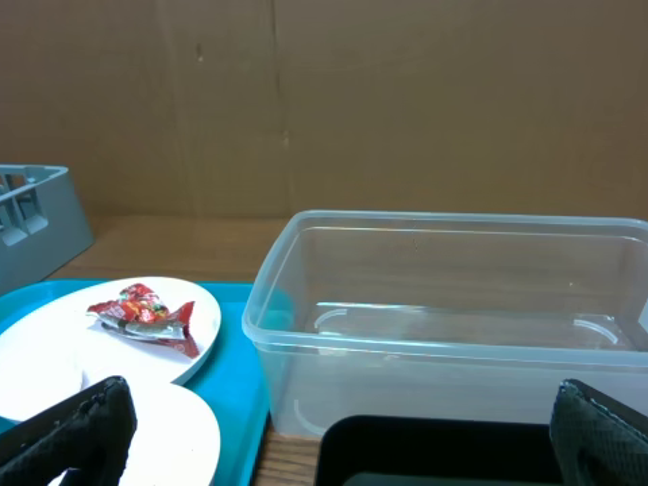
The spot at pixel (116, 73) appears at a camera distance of 23.0 in.
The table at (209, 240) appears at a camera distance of 23.2 in.
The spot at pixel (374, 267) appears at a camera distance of 16.4 in.
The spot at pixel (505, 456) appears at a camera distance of 10.1 in.
